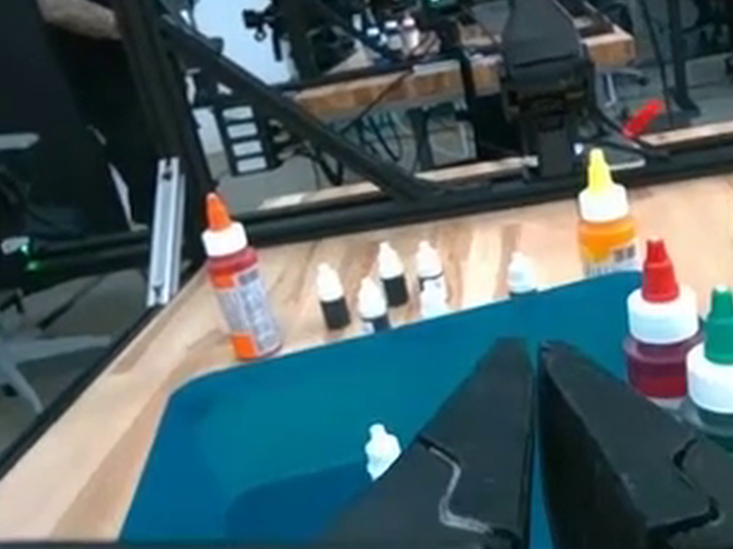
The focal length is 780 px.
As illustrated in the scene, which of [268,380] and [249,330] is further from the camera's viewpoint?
[249,330]

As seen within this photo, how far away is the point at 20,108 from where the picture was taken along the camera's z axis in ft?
9.799

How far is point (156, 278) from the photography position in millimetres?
742

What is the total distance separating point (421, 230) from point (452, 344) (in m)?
0.358

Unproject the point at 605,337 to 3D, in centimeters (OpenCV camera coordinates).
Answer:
(13.0, 3.5, 41.1)

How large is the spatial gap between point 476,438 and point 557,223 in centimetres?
63.0

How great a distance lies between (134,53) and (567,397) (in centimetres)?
74.1

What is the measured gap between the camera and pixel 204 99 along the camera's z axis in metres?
0.792

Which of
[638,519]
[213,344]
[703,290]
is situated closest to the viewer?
[638,519]

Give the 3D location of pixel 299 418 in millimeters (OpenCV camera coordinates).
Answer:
(-33, 75, 416)

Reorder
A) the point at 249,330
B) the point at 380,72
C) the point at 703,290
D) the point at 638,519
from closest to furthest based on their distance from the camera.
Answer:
the point at 638,519 < the point at 703,290 < the point at 249,330 < the point at 380,72

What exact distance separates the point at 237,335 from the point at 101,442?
4.37 inches

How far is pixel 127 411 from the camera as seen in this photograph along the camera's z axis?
1.789 feet

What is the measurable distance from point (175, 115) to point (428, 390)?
46.8 cm

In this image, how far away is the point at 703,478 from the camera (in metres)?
0.065

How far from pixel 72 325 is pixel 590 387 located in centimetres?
303.1

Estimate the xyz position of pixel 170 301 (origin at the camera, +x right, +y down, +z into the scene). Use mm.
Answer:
(-172, 24, 729)

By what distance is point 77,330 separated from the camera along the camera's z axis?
2.880 metres

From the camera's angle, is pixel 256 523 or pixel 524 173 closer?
pixel 256 523

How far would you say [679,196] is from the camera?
0.673m

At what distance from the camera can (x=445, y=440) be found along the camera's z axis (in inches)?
2.94

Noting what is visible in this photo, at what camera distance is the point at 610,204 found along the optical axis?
439mm

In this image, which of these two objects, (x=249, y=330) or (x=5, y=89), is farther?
(x=5, y=89)
